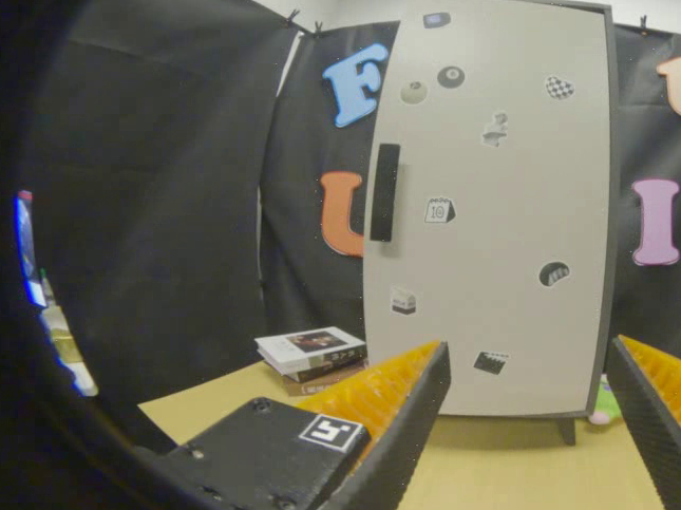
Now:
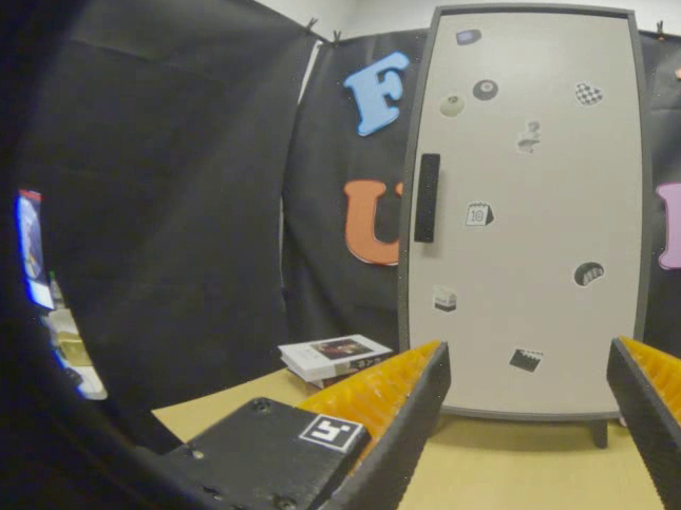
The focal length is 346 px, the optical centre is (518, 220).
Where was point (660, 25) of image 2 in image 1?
[644, 20]
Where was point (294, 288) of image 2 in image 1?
[271, 280]
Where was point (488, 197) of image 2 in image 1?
[449, 193]
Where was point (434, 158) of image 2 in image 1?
[393, 149]
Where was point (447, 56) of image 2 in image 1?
[411, 41]
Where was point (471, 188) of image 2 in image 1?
[432, 182]
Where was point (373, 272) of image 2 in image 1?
[348, 264]
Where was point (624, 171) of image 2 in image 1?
[592, 167]
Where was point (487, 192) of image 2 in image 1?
[449, 187]
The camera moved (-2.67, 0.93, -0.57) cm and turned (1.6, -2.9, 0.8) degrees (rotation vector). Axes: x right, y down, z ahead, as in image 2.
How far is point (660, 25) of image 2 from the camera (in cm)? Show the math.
Match in image 1: (644, 20)
Lens distortion: too large to triangulate
Depth ≈ 102.9 cm
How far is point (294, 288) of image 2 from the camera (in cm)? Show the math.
Match in image 1: (271, 280)
Lens distortion: too large to triangulate
Depth ≈ 101.5 cm
